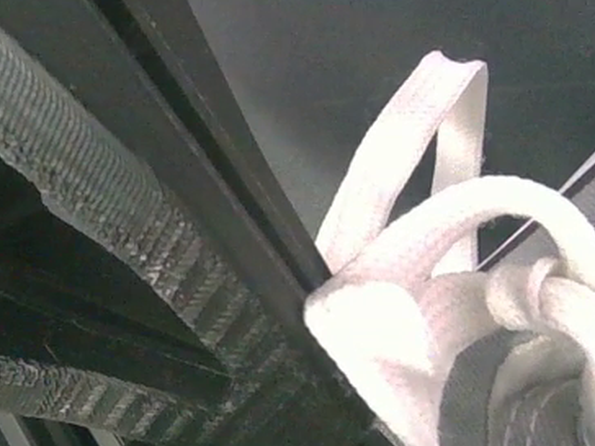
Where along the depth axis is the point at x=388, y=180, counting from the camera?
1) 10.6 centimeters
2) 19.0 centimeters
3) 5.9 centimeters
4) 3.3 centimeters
1
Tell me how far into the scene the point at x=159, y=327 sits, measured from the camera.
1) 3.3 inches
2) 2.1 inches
1
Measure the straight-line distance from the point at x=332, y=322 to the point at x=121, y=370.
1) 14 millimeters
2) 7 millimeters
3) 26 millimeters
3
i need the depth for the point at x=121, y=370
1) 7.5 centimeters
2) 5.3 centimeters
1
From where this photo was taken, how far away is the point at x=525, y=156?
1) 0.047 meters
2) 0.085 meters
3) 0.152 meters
3
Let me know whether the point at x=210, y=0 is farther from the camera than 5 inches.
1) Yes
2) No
1
